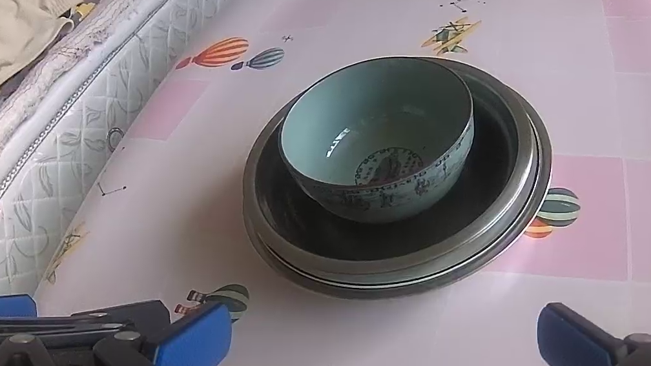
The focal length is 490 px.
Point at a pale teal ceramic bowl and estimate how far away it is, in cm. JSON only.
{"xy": [377, 139], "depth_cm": 32.4}
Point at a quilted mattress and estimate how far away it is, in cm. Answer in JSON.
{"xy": [47, 166], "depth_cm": 61.7}
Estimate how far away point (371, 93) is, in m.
0.322
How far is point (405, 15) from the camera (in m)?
0.506
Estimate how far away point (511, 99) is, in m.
0.287
